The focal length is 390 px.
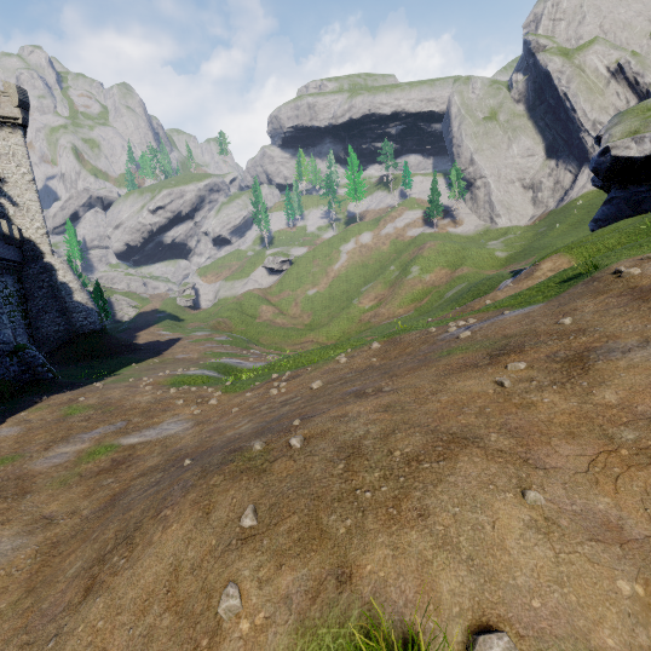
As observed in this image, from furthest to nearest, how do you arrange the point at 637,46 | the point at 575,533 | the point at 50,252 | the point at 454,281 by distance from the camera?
the point at 637,46 > the point at 454,281 > the point at 50,252 > the point at 575,533

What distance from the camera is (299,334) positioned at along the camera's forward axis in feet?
202

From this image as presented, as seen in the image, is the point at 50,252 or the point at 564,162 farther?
the point at 564,162

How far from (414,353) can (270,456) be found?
567 centimetres

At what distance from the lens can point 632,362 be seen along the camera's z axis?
5463mm

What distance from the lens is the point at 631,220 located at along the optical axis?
79.5 feet

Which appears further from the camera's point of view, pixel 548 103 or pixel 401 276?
pixel 548 103

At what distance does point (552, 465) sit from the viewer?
3908 mm

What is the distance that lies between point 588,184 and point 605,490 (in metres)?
80.5

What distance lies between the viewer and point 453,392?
229 inches

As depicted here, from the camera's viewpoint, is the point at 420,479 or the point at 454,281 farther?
the point at 454,281

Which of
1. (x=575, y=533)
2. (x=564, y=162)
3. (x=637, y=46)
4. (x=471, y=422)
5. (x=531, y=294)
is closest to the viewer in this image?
(x=575, y=533)

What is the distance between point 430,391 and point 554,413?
69.2 inches

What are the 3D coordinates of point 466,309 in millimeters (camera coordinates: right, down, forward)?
(7429, -786, 20740)

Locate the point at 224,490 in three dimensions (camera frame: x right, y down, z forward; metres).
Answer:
(-1.24, 2.04, 4.60)

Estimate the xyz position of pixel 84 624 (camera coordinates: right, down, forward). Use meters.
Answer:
(-2.62, 3.26, 3.94)

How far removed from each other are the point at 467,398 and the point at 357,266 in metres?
74.1

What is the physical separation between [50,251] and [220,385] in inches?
1326

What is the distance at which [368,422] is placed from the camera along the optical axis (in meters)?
5.29

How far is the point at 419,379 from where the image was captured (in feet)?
22.6

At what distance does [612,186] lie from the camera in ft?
93.8

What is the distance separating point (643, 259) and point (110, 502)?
12843mm

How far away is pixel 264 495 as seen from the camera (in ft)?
14.0
